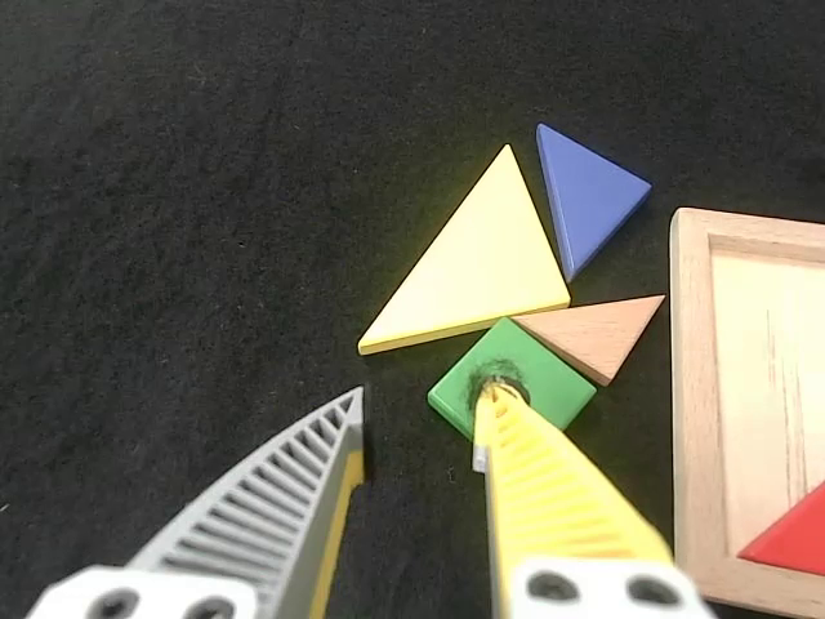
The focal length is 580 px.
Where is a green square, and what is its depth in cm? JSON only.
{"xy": [508, 353], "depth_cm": 17.2}
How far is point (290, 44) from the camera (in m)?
0.251
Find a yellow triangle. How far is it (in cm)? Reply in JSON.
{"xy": [487, 267], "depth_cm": 18.8}
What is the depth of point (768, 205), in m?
0.203
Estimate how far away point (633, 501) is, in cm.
16.2
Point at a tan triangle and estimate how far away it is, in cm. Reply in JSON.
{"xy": [594, 338], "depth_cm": 17.7}
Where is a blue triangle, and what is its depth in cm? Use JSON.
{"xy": [594, 194], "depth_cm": 20.0}
